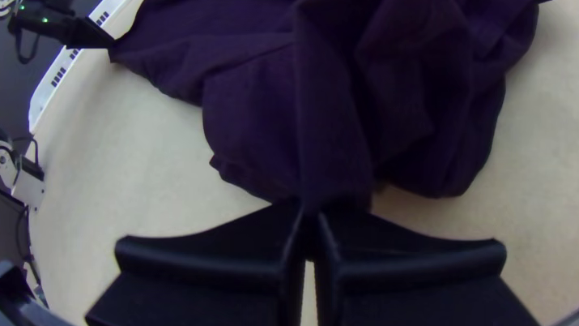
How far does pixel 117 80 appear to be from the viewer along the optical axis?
0.35 metres

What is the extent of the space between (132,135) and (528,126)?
0.36m

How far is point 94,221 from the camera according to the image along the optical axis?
24.9 cm

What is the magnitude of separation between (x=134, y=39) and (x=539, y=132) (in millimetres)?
514

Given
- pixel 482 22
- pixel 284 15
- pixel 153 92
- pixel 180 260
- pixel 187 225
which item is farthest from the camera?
pixel 153 92

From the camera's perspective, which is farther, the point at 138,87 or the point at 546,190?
the point at 138,87

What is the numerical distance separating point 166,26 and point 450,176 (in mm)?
391

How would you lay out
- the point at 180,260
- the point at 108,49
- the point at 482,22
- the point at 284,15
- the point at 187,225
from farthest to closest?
the point at 108,49 → the point at 284,15 → the point at 187,225 → the point at 482,22 → the point at 180,260

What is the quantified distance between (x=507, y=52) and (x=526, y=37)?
0.108 feet

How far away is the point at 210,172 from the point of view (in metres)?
0.21

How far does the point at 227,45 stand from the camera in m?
0.22

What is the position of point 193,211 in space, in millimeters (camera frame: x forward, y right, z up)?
(203, -73, -38)

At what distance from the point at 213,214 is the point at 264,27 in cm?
17.3

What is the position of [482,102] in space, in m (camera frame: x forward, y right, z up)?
(0.137, 0.117, 0.034)

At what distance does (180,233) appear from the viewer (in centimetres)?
20.0

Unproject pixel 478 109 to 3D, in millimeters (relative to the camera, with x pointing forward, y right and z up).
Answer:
(136, 112, 29)

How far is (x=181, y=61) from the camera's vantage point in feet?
0.80

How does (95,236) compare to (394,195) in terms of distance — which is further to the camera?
(95,236)

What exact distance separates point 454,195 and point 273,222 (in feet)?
0.37

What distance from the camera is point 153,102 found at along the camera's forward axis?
283mm

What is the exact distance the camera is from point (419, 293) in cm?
3.9

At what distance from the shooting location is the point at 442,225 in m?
0.14

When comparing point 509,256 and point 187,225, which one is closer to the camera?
point 509,256
